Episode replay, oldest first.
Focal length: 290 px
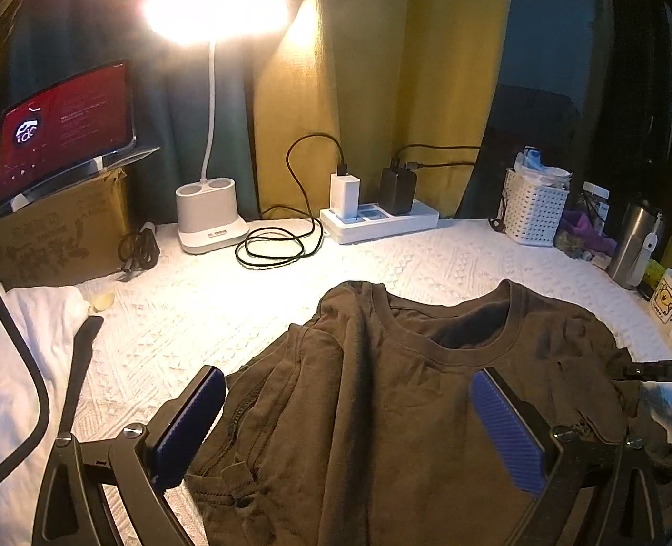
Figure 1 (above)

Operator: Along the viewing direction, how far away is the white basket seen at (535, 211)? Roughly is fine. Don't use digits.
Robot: sixteen inches
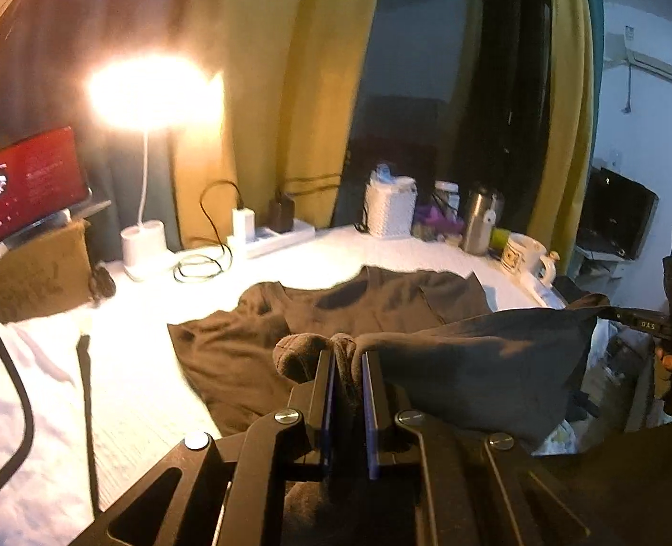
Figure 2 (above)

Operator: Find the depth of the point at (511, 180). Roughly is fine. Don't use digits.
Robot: thirty-nine inches
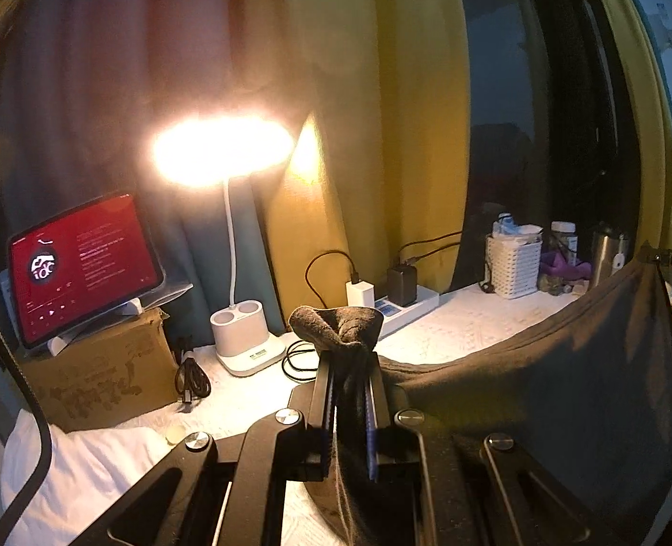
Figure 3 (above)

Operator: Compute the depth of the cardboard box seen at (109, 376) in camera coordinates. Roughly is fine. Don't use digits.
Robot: eleven inches
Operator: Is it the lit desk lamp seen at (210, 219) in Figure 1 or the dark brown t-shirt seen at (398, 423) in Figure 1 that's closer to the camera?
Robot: the dark brown t-shirt
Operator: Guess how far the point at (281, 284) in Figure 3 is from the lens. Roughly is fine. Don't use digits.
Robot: nineteen inches
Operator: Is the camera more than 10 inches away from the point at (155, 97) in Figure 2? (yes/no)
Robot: yes
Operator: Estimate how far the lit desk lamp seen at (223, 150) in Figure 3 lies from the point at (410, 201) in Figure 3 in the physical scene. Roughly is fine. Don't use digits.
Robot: thirteen inches
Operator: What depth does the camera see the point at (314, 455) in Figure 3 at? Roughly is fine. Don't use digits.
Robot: three inches
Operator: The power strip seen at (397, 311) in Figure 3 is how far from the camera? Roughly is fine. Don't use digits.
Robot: twenty inches
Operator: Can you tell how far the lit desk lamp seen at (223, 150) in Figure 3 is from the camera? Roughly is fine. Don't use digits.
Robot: twelve inches
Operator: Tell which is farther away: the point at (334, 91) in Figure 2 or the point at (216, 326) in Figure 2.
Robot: the point at (334, 91) in Figure 2
